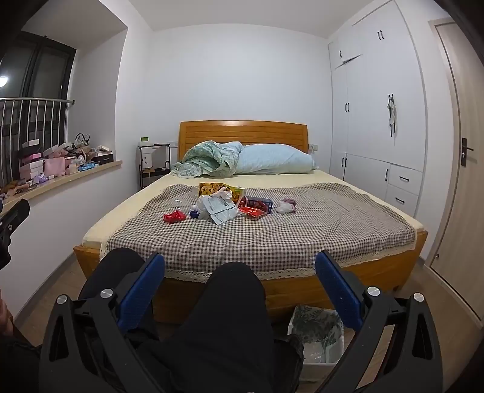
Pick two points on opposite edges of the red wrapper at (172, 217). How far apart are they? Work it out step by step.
Real size ≈ 8.8 cm
Edge pixels: (163, 221), (184, 213)
Size in pixels = √((184 - 163)² + (221 - 213)²) = 22 px
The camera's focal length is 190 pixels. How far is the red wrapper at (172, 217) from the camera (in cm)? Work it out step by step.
Depth = focal length · real size / size in pixels = 190 · 8.8 / 22 = 76.0 cm
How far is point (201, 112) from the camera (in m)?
2.167
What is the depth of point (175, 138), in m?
2.234
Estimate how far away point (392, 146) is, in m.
1.226
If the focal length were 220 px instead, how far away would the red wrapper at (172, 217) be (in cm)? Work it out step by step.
Depth = focal length · real size / size in pixels = 220 · 8.8 / 22 = 88.0 cm
